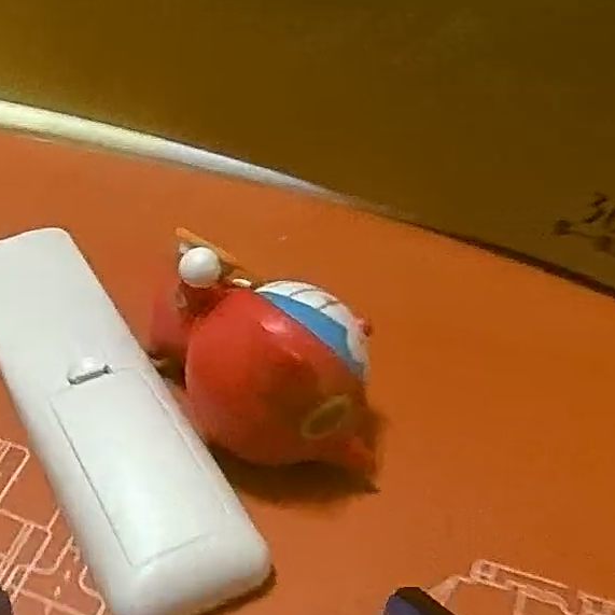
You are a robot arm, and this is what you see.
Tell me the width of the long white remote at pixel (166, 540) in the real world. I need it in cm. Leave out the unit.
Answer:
3.6
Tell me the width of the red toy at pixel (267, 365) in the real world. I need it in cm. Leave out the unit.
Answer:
4.3
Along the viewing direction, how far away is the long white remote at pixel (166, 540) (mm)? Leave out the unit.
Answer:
174
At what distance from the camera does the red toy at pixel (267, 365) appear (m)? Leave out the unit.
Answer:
0.176
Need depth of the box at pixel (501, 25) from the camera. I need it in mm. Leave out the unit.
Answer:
203
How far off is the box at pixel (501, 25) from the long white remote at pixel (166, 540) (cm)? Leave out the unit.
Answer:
17.1
